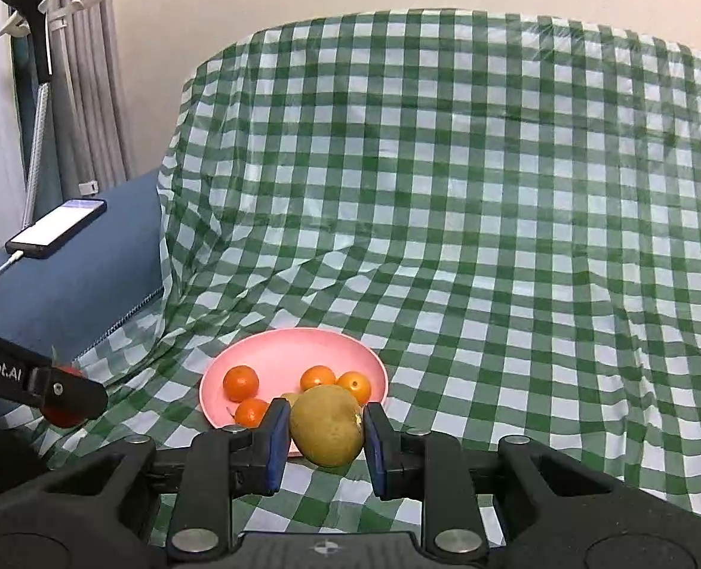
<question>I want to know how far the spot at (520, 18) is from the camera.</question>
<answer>Somewhere near 25.8 in.</answer>
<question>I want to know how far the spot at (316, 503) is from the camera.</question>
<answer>Somewhere near 13.5 in.</answer>
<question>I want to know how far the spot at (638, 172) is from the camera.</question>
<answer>Somewhere near 24.9 in.</answer>
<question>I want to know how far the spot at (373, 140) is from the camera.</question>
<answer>Somewhere near 29.5 in.</answer>
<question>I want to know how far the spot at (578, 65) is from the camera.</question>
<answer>Somewhere near 25.3 in.</answer>
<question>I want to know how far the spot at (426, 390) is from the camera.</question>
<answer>Somewhere near 18.6 in.</answer>
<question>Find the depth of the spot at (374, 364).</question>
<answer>The depth is 19.0 in.</answer>
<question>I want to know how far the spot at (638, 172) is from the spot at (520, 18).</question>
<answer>It comes to 13.3 in.</answer>
